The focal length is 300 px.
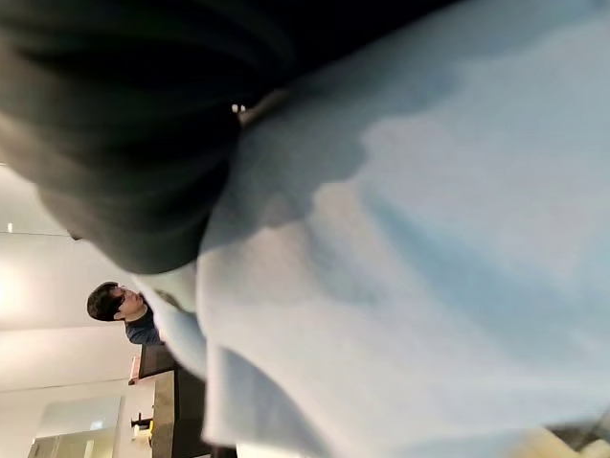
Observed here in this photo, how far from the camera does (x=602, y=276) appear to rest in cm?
6.3

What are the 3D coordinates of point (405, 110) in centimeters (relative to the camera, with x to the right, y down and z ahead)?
(2.5, -2.9, 7.8)

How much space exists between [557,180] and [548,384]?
45 mm

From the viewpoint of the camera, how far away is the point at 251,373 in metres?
0.083

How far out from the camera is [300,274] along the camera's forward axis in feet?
0.263

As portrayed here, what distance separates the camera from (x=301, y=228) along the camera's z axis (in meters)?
0.084

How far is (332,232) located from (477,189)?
0.032m

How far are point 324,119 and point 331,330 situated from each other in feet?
0.190

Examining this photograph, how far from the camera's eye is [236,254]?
0.080 metres

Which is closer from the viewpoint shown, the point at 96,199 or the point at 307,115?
the point at 96,199

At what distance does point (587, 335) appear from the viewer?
6.5cm

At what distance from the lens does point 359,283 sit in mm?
73

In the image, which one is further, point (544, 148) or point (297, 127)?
point (297, 127)

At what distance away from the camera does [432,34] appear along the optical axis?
0.082 meters

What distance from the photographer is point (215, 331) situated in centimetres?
8.1

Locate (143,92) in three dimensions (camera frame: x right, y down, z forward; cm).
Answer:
(-2.8, -2.4, 5.3)

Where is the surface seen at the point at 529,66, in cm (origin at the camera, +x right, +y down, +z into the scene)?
(4.6, -3.3, 6.6)

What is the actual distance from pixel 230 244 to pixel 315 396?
0.047m

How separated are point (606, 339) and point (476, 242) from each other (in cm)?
3.3

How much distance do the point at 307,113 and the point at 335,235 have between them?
3.7 centimetres
